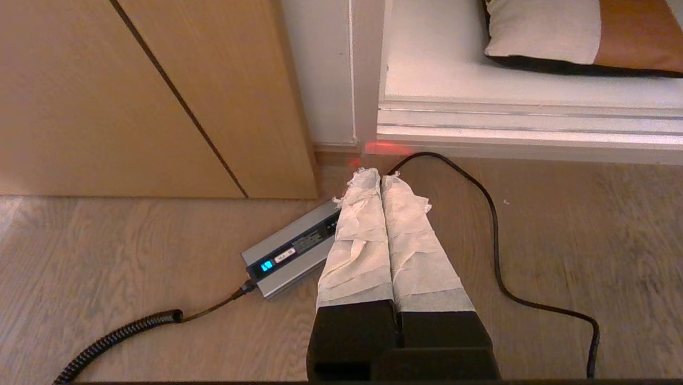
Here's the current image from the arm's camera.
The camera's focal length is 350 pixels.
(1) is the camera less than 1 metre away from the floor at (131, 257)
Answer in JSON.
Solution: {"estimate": true}
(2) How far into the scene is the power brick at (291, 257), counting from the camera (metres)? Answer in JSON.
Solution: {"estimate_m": 0.693}
